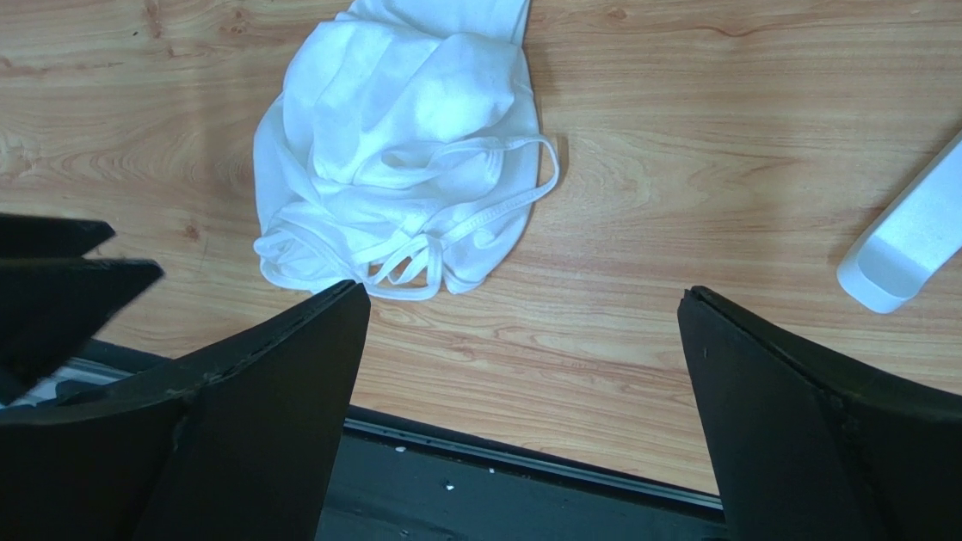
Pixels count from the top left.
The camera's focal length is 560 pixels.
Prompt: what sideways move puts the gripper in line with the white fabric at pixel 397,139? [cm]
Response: 6.6 centimetres left

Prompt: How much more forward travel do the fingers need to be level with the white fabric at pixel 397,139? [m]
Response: roughly 0.141 metres

